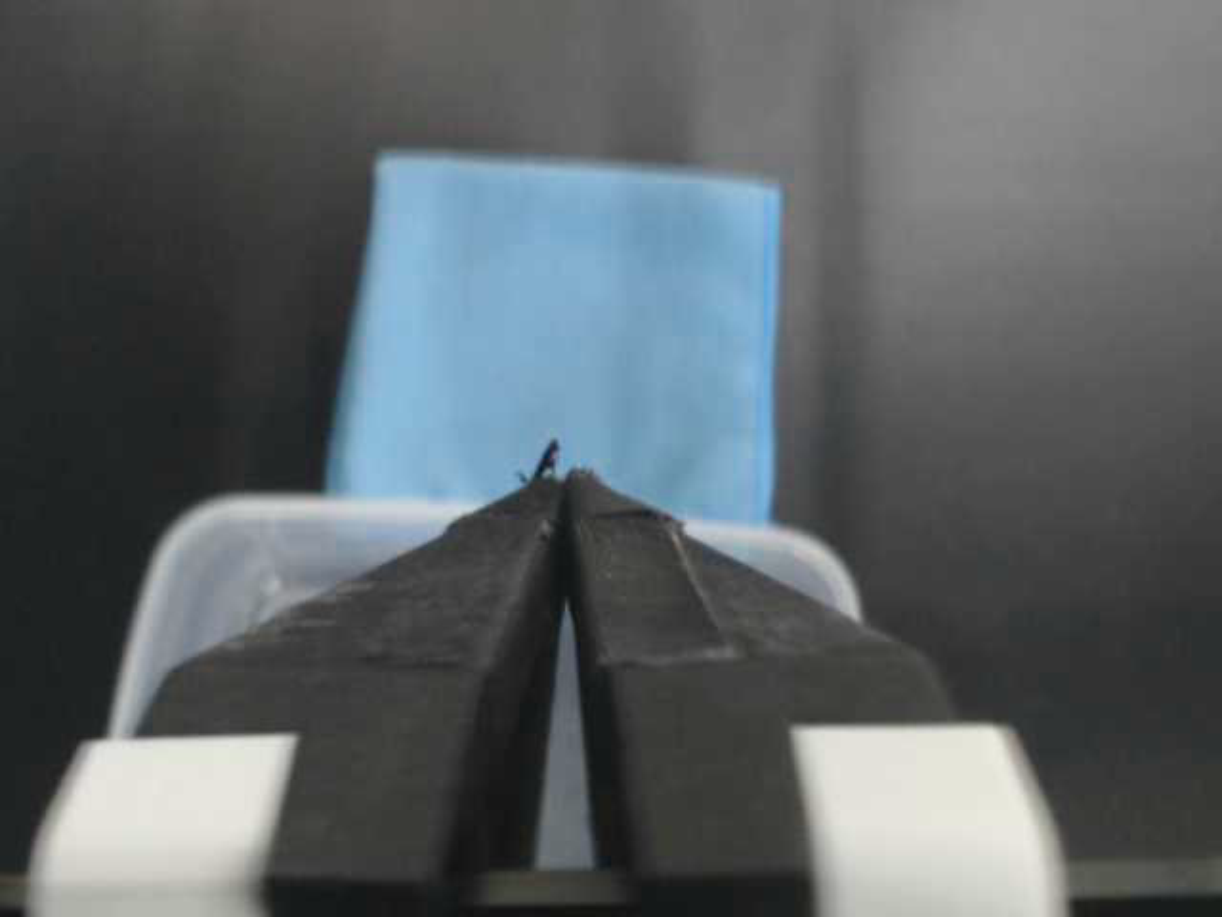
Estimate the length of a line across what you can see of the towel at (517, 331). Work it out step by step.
True span ≈ 14.6 cm
Edges: (354, 321), (773, 349)
Apparent span = sqrt((773 - 354)^2 + (349 - 321)^2) = 420 px
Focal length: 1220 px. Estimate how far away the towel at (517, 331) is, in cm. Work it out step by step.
Depth = focal length * true span / apparent span = 1220 * 14.6 / 420 = 42.4 cm
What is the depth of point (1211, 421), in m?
0.42
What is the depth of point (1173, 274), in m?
0.44
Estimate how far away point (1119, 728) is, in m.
0.39
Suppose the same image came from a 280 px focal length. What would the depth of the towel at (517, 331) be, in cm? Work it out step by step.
Depth = focal length * true span / apparent span = 280 * 14.6 / 420 = 9.7 cm
